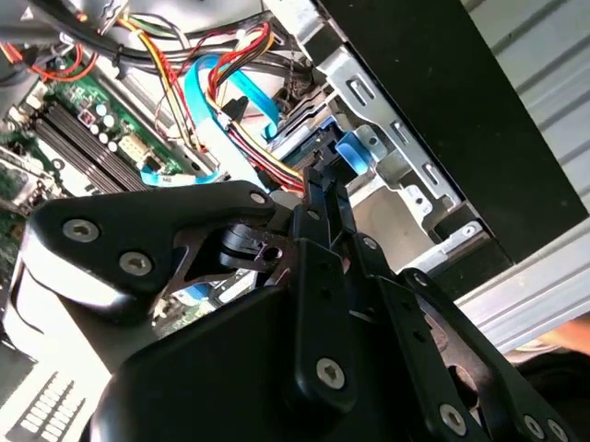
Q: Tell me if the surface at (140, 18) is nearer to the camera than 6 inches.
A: no
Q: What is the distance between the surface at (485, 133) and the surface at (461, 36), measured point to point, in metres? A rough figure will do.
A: 0.04 metres
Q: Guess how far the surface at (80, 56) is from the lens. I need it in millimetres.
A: 260 millimetres
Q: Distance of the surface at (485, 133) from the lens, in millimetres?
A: 136 millimetres
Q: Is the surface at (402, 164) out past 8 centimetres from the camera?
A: yes
